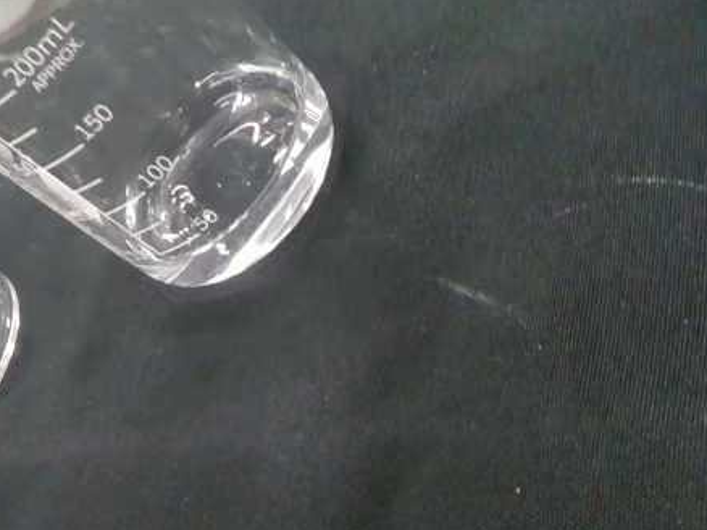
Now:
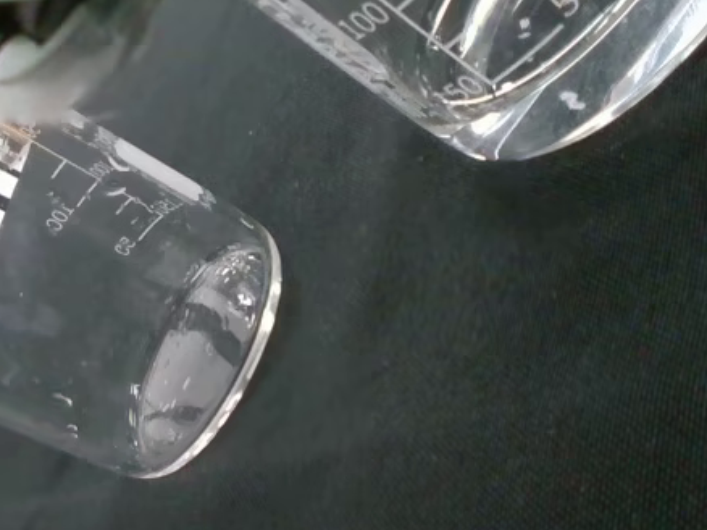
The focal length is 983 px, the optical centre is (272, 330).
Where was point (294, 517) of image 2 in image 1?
[20, 501]
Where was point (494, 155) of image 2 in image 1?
[167, 283]
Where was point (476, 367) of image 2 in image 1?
[142, 417]
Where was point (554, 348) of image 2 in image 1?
[184, 413]
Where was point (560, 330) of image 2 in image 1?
[188, 403]
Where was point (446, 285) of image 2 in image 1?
[130, 357]
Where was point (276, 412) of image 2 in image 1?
[11, 425]
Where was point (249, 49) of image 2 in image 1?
out of view
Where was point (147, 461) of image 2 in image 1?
out of view
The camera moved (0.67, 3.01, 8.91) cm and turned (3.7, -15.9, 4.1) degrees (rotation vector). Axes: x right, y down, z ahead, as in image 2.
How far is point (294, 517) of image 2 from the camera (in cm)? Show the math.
In image 1: (20, 501)
Lens distortion: small
Corrected for the turn = (20, 501) rotated by (-3.7, 15.9, -4.1) degrees = (311, 569)
Parallax in y = 569 - 517 = 52 px
Pixels from centre = 569 - 330 = 239 px
Depth = (focal length · move down - pixels from centre · move ahead) / parallax = (983 · 3.01 - 239 · 8.91) / 52 = (2958.83 - 2129.49) / 52 = 829.34 / 52 = 15.9 cm
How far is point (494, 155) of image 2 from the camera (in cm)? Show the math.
In image 1: (167, 283)
Lens distortion: small
Corrected for the turn = (167, 283) rotated by (-3.7, 15.9, -4.1) degrees = (441, 345)
Parallax in y = 345 - 155 = 190 px
Pixels from centre = 345 - 330 = 15 px
Depth = (focal length · move down - pixels from centre · move ahead) / parallax = (983 · 3.01 - 15 · 8.91) / 190 = (2958.83 - 133.65) / 190 = 2825.18 / 190 = 14.9 cm
